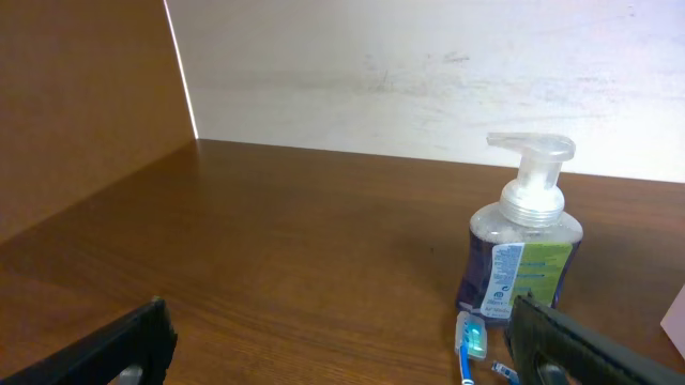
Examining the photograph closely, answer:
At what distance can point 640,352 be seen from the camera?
277 mm

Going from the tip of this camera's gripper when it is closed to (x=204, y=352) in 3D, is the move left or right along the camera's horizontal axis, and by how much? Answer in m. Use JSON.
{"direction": "left", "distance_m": 0.116}

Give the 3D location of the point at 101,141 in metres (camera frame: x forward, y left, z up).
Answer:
(0.563, 0.396, 0.085)

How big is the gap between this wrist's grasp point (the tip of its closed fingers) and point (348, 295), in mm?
257

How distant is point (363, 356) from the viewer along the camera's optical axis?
282 millimetres

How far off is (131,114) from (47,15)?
176 millimetres

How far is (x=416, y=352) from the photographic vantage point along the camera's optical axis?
11.21 inches

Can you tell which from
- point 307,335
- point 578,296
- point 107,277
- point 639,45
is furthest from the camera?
point 639,45

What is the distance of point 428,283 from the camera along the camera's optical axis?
35.3 cm

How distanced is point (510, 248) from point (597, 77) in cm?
39.4

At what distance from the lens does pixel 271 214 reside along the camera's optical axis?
48.3 cm

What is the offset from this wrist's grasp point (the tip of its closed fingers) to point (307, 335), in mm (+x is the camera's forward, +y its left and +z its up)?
(208, 30, -90)

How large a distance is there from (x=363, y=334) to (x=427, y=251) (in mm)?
136

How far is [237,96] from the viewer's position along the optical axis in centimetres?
69.5

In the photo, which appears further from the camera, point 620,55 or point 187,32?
point 187,32

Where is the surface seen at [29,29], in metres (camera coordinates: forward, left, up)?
(0.456, 0.416, 0.217)

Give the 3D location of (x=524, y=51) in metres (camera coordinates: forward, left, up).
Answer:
(0.504, -0.265, 0.207)

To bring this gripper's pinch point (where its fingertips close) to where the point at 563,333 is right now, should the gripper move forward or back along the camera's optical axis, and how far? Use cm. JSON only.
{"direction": "back", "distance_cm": 2.3}

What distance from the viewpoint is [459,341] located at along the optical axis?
10.88 inches

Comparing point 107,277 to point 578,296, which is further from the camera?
point 107,277

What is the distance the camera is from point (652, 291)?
1.091ft

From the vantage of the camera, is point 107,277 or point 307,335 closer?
point 307,335

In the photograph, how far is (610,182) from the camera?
0.527 meters

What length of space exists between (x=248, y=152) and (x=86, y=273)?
0.364 m

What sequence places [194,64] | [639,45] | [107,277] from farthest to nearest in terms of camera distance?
[194,64]
[639,45]
[107,277]

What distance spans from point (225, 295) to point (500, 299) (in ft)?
0.840

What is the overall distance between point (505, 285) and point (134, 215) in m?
0.481
